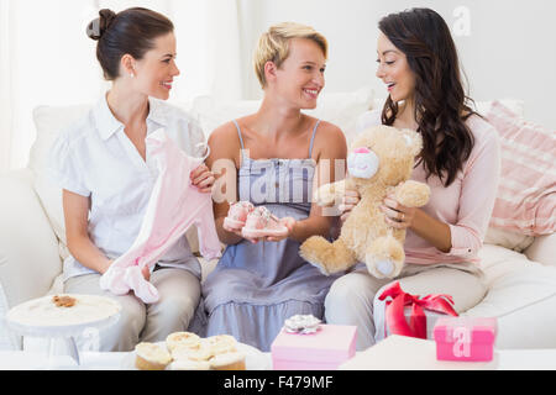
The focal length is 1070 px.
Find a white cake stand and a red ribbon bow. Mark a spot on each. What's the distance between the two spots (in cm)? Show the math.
White cake stand: at (62, 327), depth ≈ 223.2 cm
Red ribbon bow: at (417, 310), depth ≈ 248.8 cm
Offset across the image ≈ 77.4 cm
Depth offset = 248.8 - 223.2 = 25.6 cm
Straight-line distance = √(offset across the image² + depth offset²) = √(77.4² + 25.6²) = 81.5 cm
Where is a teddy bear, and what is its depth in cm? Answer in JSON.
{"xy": [367, 217], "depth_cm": 276.3}
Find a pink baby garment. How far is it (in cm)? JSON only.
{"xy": [164, 220], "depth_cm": 291.7}
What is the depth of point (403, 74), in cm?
288.1
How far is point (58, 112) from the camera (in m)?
3.489
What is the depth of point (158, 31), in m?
2.969
